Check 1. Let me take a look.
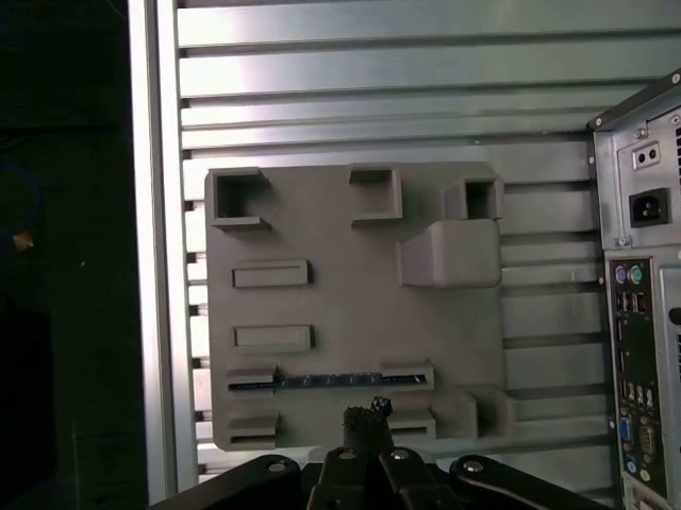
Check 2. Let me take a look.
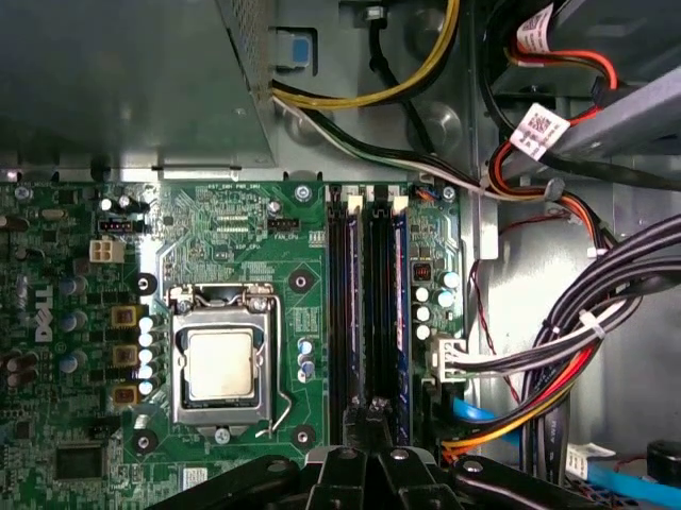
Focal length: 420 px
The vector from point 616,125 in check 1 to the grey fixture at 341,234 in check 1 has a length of 0.22 m.
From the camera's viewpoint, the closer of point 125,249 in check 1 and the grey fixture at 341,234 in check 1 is the grey fixture at 341,234 in check 1.
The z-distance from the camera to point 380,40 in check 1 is 0.33 m.
